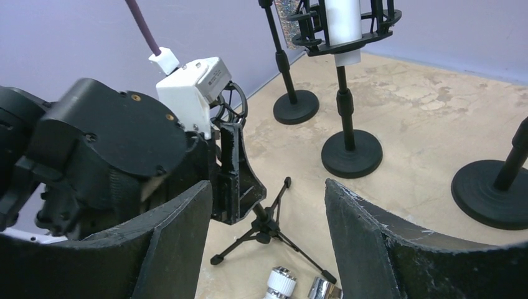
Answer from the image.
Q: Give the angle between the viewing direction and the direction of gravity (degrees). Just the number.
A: 46
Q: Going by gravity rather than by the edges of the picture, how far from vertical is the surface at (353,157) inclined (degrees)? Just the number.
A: 85
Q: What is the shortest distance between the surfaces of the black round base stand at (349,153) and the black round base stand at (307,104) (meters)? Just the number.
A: 0.092
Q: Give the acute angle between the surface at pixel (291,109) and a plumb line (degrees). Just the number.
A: 85
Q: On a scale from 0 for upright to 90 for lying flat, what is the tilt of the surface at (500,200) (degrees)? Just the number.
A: 86
